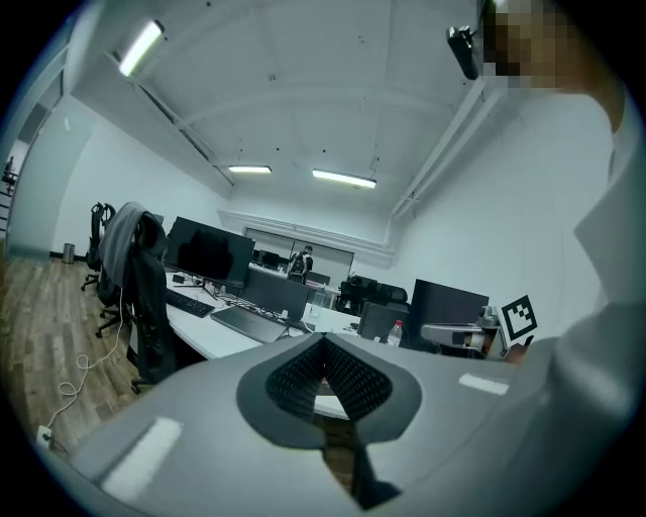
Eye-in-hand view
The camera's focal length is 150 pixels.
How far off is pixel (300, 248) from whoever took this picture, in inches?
172.9 inches

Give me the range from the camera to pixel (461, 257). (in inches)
53.9 inches

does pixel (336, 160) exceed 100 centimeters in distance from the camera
yes

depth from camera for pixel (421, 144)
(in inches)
74.9 inches

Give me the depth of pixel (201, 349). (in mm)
417 millimeters

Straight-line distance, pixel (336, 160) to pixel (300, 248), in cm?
253.5 centimeters

